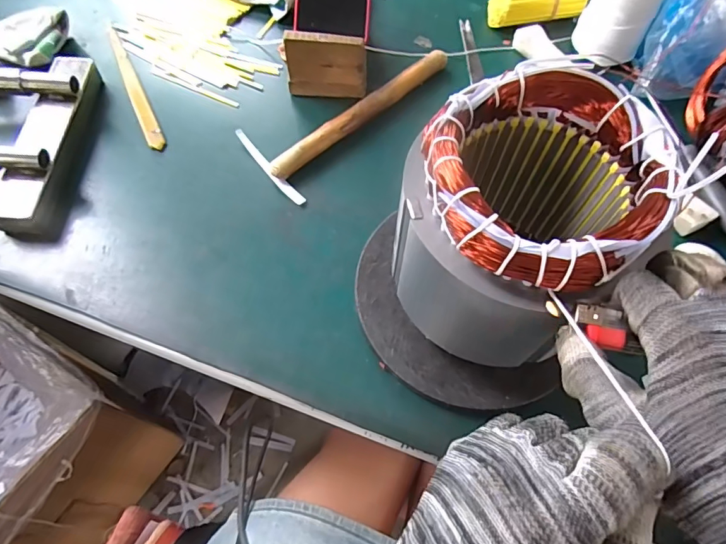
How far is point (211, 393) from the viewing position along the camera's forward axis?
101.7 centimetres

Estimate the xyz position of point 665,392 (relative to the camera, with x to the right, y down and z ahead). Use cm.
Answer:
(12.7, 5.1, 18.9)

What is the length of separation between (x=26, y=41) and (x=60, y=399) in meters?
0.445

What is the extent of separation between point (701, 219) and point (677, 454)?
1.068 feet

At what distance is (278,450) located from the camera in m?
0.994

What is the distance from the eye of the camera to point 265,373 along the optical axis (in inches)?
14.21

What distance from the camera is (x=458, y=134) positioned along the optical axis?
0.833 feet

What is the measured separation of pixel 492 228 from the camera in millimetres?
224

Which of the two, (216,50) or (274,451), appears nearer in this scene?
(216,50)

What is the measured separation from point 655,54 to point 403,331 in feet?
1.297

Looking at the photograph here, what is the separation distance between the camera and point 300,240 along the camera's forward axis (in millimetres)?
417

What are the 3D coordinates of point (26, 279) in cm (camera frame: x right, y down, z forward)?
(-28.5, 0.7, 38.9)

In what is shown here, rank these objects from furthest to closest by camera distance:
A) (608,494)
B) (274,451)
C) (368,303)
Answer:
1. (274,451)
2. (368,303)
3. (608,494)

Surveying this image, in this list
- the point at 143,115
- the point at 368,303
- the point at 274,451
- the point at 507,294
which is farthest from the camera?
the point at 274,451

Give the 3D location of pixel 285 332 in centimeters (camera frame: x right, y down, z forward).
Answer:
(-6.3, 4.9, 37.2)

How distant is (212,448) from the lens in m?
0.993

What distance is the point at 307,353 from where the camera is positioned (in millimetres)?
366

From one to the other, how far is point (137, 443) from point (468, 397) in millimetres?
719

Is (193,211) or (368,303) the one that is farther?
(193,211)

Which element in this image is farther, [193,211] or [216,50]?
[216,50]

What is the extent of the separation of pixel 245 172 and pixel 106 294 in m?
0.166

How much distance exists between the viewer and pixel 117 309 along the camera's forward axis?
383 millimetres

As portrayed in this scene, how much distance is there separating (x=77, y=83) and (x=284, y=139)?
0.208 metres
